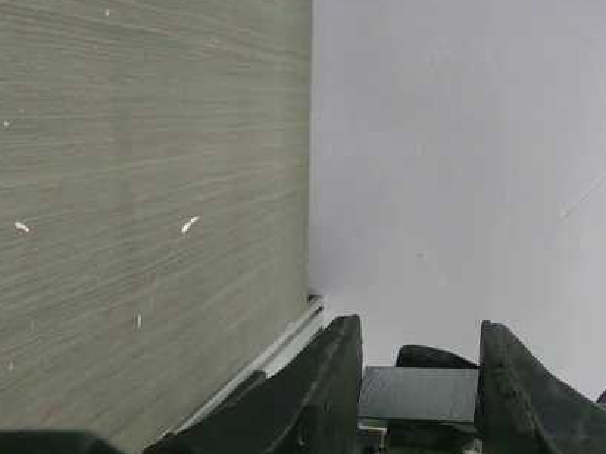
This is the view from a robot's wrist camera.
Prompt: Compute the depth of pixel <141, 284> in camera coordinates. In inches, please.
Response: 17.9 in

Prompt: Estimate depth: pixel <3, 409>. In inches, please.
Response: 13.6 in

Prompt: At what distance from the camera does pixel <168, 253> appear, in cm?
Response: 48.0 cm

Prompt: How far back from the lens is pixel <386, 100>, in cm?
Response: 75.5 cm

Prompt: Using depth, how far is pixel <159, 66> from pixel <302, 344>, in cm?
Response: 42.7 cm

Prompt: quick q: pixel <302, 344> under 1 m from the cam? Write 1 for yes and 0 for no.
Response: 1

